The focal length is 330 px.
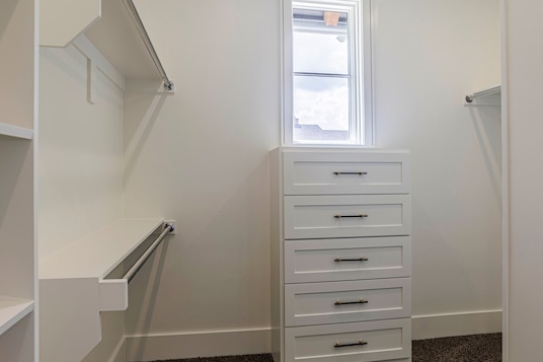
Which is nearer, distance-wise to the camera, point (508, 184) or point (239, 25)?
point (508, 184)

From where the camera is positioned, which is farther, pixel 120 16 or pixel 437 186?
pixel 437 186

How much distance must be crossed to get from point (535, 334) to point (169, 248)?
1.73 metres

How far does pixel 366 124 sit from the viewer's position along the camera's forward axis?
2.18m

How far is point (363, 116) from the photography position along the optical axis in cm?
219

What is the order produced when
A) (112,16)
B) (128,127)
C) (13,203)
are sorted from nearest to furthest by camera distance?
(13,203) < (112,16) < (128,127)

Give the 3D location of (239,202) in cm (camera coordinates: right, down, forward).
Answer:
(-20, 13, 206)

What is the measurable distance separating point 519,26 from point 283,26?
1.32 m

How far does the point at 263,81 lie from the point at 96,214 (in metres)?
1.22

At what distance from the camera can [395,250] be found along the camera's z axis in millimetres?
1818

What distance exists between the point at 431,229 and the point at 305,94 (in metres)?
1.25

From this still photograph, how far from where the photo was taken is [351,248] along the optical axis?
1781 millimetres

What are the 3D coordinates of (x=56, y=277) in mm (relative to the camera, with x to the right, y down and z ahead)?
(-548, 244, 848)

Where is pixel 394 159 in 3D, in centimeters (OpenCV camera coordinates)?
(68, -12, 181)

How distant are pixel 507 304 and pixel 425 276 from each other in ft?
3.71

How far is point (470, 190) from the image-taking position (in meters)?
2.30

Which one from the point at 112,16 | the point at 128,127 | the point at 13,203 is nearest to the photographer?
the point at 13,203

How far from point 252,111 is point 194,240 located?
88 cm

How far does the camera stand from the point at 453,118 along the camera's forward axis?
89.5 inches

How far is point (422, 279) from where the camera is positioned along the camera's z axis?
88.6 inches

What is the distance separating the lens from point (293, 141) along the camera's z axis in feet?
6.94

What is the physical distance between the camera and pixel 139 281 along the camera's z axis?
1.95 m

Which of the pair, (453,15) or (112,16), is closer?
(112,16)
